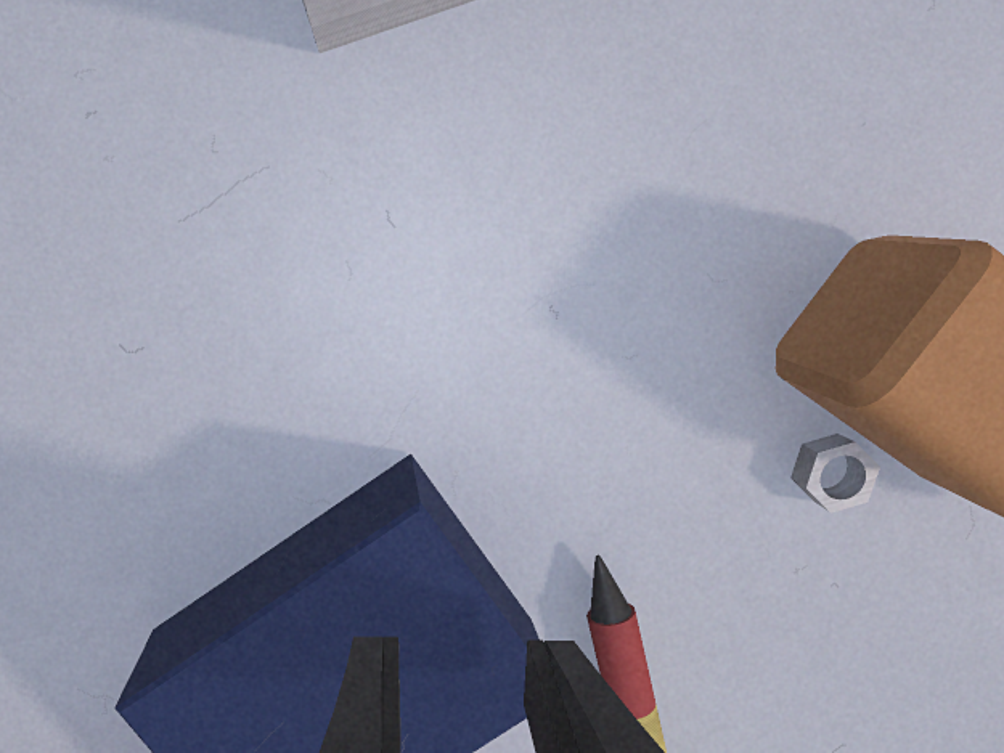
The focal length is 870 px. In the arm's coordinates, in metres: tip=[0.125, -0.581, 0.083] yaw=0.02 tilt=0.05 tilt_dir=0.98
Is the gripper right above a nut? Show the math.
Nut: pixel (852, 480)
Spot straight below the gripper: (455, 643)
Offset right in the picture: about 0.060 m
Offset up in the picture: about 0.016 m
Picture right, in the arm's axes = (cos(yaw), sin(yaw)) = (cos(0.02), sin(0.02)) = (1.000, 0.020)
Picture up, in the arm's axes = (-sin(yaw), cos(yaw)) = (-0.020, 1.000)
Move = offset right * picture right + offset up * picture up = 0.060 * (1.000, 0.020) + 0.016 * (-0.020, 1.000) = (0.060, 0.017) m
Goal = tip + move = (0.125, -0.581) + (0.060, 0.017) = (0.185, -0.564) m
Distance to move = sqrt(0.060^2 + 0.017^2) = 0.062 m
Lined up (within 0.02 m)? 0.062 >= 0.02, so no
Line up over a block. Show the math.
Block: pixel (306, 617)
Spot straight below the gripper: (455, 643)
Offset right in the picture: about -0.020 m
Offset up in the picture: about 0.003 m
Picture right, in the arm's axes = (cos(yaw), sin(yaw)) = (cos(0.02), sin(0.02)) = (1.000, 0.020)
Picture up, in the arm's axes = (-sin(yaw), cos(yaw)) = (-0.020, 1.000)
Move = offset right * picture right + offset up * picture up = -0.020 * (1.000, 0.020) + 0.003 * (-0.020, 1.000) = (-0.020, 0.003) m
Goal = tip + move = (0.125, -0.581) + (-0.020, 0.003) = (0.105, -0.578) m
Distance to move = sqrt((-0.020)^2 + 0.003^2) = 0.02022 m
Already lined up (within 0.02 m)? 0.02022 >= 0.02, so no
